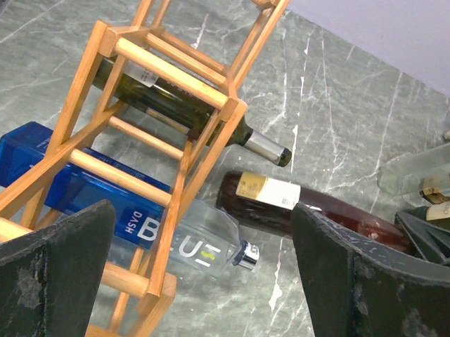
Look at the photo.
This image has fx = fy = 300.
**With the brown bottle fixed, is moving the gripper to the right what it would take to align them?**
yes

**which way to slide the pale label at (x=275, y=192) so it lines up with the gripper, left or right in the photo?**
left

